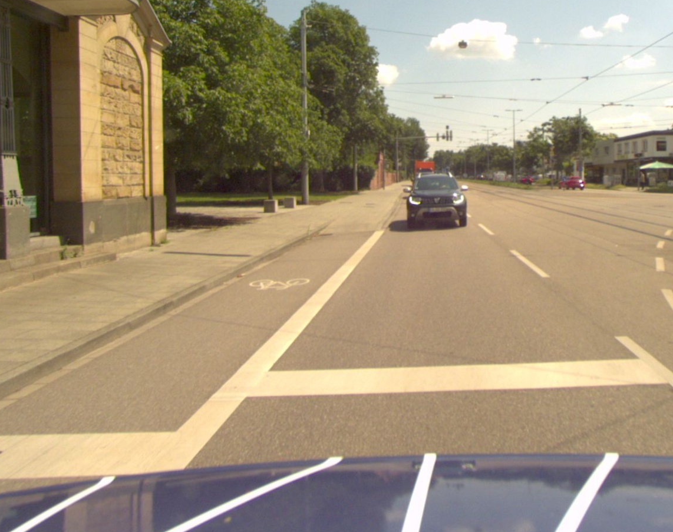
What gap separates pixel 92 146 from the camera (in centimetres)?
1003

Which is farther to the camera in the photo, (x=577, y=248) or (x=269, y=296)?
(x=577, y=248)

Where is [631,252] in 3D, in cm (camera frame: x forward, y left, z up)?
(1001, -596, 21)

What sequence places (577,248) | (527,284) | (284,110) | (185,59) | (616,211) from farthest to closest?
(616,211), (284,110), (185,59), (577,248), (527,284)

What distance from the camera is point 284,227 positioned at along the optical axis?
17722 millimetres

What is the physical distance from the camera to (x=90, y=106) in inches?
389

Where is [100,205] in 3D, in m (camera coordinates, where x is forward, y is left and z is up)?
(10.56, 4.12, 1.17)

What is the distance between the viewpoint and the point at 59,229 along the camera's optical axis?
32.4 feet

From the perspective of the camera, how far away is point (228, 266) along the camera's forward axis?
10611mm

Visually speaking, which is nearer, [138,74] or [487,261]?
[487,261]

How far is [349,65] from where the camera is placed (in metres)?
39.1

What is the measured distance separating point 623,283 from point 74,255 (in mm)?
8780

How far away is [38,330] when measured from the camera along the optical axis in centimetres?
665

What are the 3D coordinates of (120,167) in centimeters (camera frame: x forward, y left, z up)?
(1109, 403, 197)

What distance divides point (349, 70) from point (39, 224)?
3215 centimetres

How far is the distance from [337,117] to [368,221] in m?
20.4

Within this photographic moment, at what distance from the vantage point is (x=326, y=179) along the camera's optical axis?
46.3 meters

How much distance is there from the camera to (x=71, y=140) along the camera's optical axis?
9610 millimetres

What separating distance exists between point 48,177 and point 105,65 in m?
2.33

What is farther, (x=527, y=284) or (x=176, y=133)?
(x=176, y=133)

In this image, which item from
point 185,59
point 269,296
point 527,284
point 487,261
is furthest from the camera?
point 185,59

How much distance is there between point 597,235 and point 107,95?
11731 millimetres

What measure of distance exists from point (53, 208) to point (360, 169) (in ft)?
124
